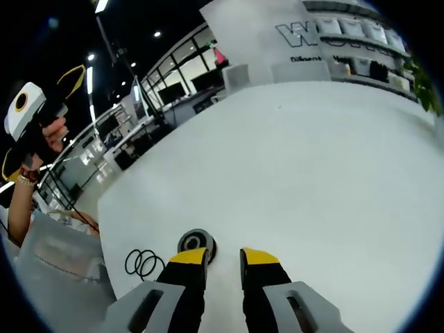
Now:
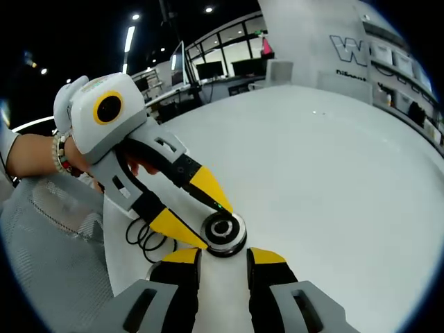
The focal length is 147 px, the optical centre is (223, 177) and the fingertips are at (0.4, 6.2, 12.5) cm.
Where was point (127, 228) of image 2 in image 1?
[126, 260]
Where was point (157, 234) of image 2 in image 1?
[149, 260]
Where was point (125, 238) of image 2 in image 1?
[125, 269]
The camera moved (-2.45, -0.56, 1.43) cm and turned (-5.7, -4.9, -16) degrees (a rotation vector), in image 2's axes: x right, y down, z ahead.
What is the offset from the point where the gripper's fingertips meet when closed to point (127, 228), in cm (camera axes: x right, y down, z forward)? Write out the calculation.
In image 1: (126, 260)
Lens distortion: too large to triangulate
Depth by eye ~ 16.1 cm
Right of the camera ~ -13.2 cm
Down from the camera ~ 7.1 cm
From the fingertips = (right, down, depth) - fingertips = (-13.2, 7.1, 16.1) - (0.4, 6.2, 12.5) = (-13.6, 0.9, 3.6) cm
Between the fingers? no
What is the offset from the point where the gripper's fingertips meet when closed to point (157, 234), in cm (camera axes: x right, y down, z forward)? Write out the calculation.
In image 1: (149, 260)
Lens distortion: too large to triangulate
Depth by eye ~ 15.1 cm
Right of the camera ~ -7.8 cm
Down from the camera ~ 6.7 cm
From the fingertips = (right, down, depth) - fingertips = (-7.8, 6.7, 15.1) - (0.4, 6.2, 12.5) = (-8.2, 0.5, 2.6) cm
Between the fingers? no
